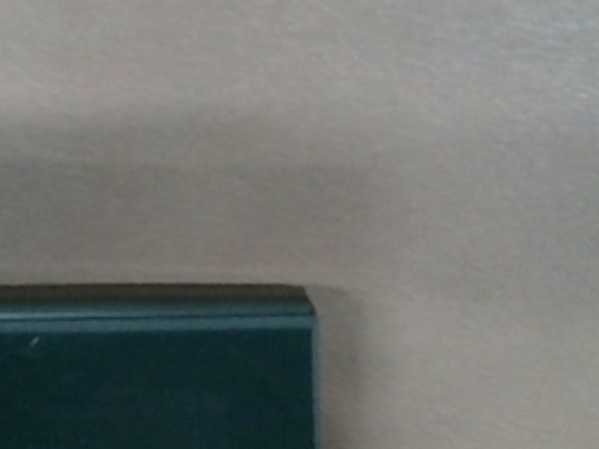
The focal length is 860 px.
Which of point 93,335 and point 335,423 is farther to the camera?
point 335,423

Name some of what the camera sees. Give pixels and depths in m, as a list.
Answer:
- black phone (93, 425): 0.125 m

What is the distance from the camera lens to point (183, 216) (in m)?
0.140

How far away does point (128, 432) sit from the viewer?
12.6cm

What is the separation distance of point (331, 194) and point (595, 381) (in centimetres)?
5.2

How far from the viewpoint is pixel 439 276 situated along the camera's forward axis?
0.468 feet

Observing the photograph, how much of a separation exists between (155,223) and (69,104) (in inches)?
0.95

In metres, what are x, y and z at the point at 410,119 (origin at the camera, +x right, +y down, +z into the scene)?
(0.017, -0.017, 0.138)

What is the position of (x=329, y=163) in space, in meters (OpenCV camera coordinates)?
(0.004, -0.010, 0.139)

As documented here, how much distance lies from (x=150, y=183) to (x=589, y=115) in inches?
2.73

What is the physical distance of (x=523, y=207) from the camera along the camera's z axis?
0.464 feet

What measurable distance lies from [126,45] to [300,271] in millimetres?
47

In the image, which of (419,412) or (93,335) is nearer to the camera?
(93,335)

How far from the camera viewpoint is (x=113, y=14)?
0.134 m

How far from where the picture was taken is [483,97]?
0.138m

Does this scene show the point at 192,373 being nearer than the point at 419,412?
Yes

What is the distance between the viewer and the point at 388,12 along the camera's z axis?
5.34 inches

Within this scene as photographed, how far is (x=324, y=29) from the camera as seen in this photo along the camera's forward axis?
0.445ft
